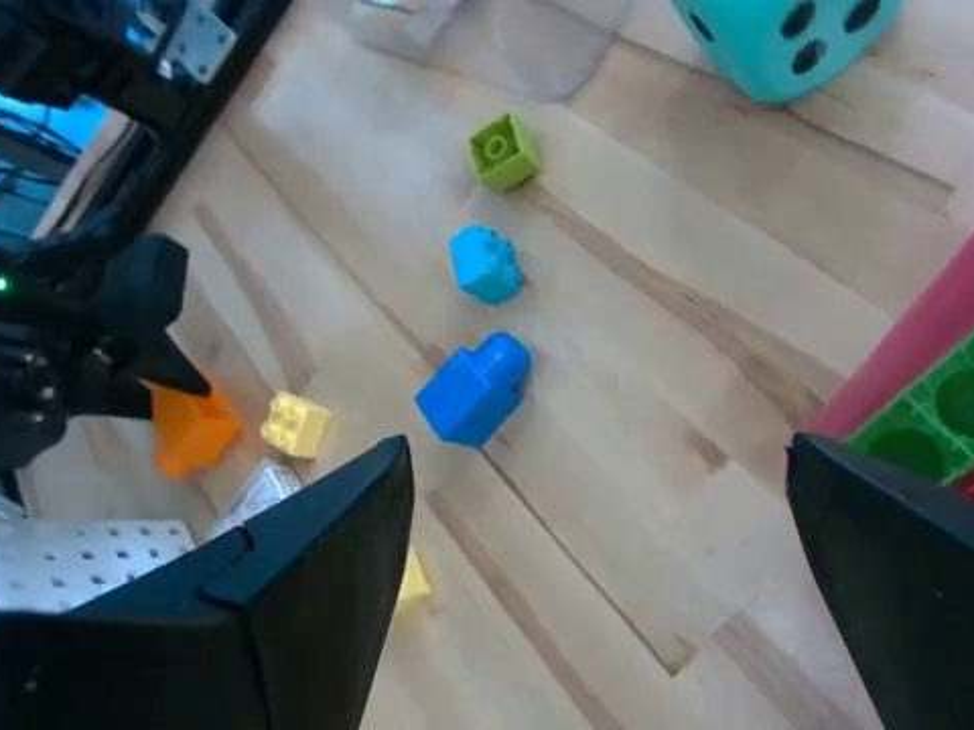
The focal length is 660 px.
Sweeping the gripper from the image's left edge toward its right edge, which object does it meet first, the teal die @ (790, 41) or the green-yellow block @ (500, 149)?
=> the green-yellow block
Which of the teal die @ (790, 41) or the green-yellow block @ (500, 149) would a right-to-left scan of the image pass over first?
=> the teal die
